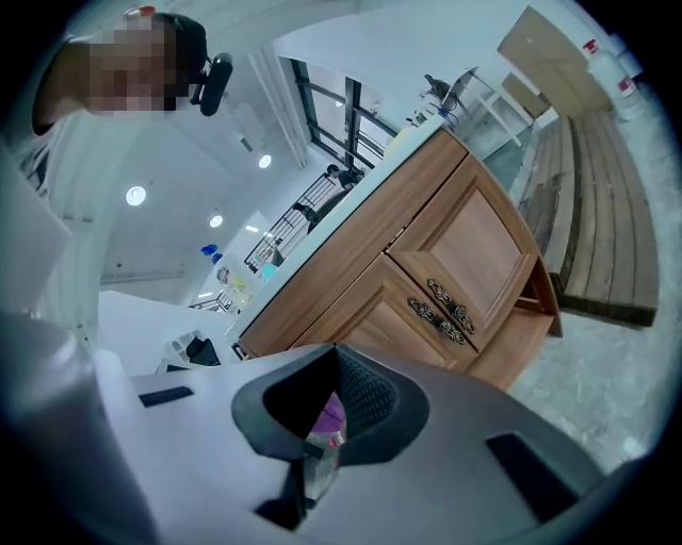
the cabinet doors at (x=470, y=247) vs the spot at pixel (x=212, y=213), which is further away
The spot at pixel (x=212, y=213).

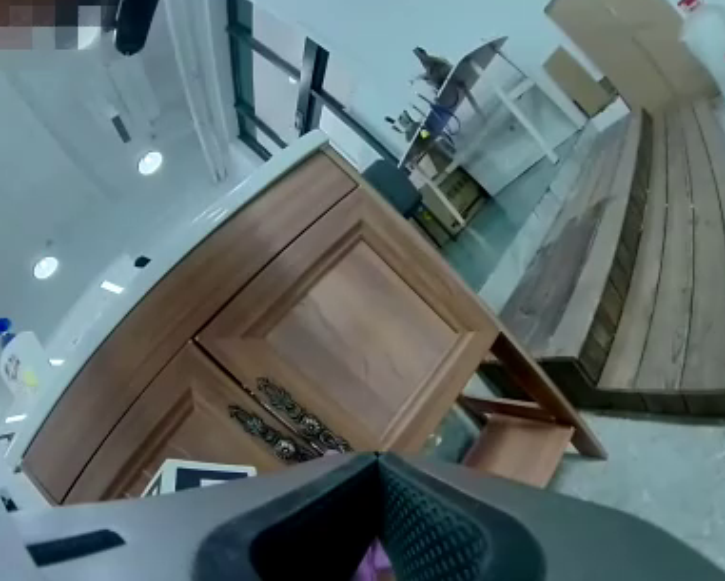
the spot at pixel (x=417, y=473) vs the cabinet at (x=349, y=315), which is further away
The cabinet at (x=349, y=315).

